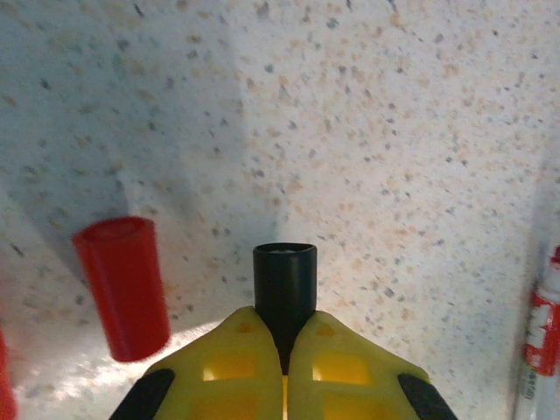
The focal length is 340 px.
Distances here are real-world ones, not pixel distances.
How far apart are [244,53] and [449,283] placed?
0.392ft

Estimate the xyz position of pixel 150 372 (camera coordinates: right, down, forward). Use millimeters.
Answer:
(-24, 30, 62)

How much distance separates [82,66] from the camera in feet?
0.229

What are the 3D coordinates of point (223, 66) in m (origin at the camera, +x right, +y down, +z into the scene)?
(-0.014, -0.034, 0.081)

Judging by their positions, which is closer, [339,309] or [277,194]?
[277,194]

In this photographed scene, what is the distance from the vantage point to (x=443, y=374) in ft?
0.518

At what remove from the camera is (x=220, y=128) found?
8.5cm

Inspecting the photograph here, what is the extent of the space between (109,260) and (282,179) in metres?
0.048

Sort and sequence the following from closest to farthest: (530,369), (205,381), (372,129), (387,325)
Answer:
(205,381) → (372,129) → (387,325) → (530,369)

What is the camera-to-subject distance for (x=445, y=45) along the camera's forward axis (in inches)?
4.20

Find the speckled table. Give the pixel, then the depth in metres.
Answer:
[394,131], 0.108 metres

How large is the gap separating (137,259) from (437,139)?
10.1cm

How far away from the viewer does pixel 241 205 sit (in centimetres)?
9.3

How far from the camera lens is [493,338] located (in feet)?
0.551

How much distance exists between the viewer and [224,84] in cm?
8.2

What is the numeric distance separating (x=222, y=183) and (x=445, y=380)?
14.6 cm

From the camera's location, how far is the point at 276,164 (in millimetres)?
94

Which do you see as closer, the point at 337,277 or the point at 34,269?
the point at 34,269
